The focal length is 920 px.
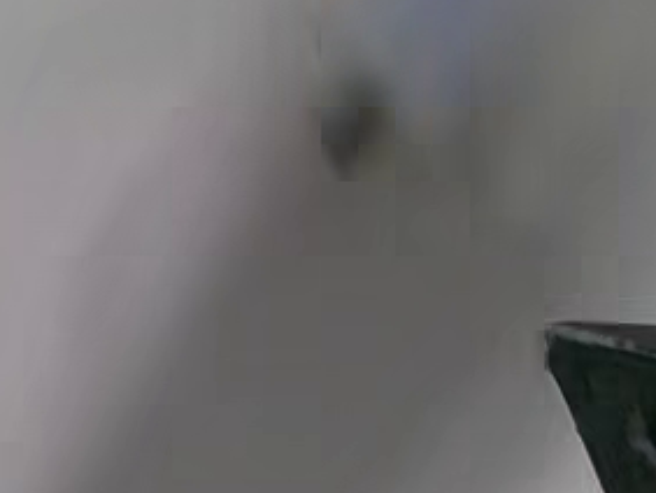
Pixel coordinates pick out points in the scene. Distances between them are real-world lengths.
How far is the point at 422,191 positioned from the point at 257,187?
0.108 ft

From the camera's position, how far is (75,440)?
185 millimetres

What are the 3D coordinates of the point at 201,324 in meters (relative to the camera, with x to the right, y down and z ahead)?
(-0.026, 0.016, 0.190)

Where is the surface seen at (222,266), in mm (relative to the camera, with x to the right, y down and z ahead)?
(-22, 4, 191)

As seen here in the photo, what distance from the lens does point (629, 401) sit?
8.9 centimetres

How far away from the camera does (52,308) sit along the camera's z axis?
190mm

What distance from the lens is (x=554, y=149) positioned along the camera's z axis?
7.30 inches

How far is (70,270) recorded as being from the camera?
19.2 centimetres

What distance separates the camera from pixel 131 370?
18.8cm

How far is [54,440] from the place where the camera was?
18.4 centimetres

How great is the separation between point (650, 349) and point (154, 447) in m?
0.122

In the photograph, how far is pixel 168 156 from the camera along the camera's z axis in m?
0.195

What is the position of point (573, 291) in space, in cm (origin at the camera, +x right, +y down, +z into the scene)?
(4.5, 0.9, 18.2)

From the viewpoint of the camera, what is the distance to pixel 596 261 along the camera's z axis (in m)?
0.182
